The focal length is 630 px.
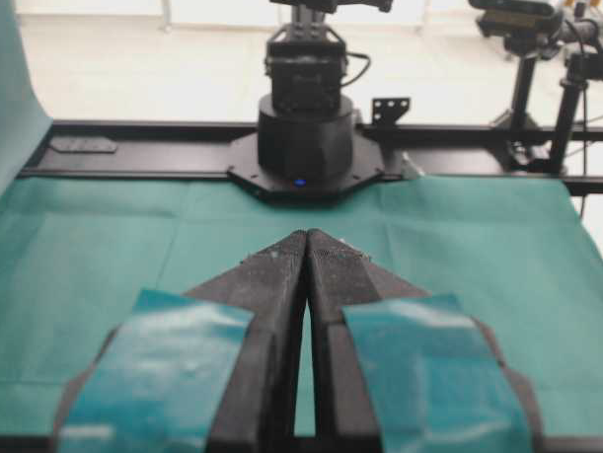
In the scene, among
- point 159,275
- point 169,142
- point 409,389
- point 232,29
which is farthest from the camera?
point 232,29

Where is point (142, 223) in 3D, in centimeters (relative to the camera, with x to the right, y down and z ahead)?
(-18.3, -0.3, 72.4)

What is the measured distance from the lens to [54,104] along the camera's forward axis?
11.427 ft

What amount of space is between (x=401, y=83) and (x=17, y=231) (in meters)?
3.060

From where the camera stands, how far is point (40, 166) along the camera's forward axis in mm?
850

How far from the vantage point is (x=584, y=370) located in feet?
1.745

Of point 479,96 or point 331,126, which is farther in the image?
point 479,96

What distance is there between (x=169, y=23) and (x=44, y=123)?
13.310 ft

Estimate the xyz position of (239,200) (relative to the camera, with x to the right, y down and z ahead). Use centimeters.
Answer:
(-7.6, -3.2, 77.2)

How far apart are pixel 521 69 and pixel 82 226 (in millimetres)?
639

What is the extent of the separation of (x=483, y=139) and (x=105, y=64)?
366.1cm

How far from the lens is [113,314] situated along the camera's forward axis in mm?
586

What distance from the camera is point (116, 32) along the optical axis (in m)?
4.803

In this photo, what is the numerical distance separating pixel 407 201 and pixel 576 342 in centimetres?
27.4

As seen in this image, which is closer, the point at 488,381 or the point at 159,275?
the point at 488,381

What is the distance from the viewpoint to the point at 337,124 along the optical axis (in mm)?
764

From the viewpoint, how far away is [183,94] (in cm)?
363.4

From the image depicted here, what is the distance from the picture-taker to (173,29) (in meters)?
4.748

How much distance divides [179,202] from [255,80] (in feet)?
10.562

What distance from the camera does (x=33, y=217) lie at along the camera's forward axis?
73.3cm

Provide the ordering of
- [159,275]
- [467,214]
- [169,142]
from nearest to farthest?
[159,275]
[467,214]
[169,142]

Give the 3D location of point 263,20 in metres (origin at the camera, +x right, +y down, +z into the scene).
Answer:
(-0.284, -1.523, 4.629)

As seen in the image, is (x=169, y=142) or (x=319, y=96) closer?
(x=319, y=96)
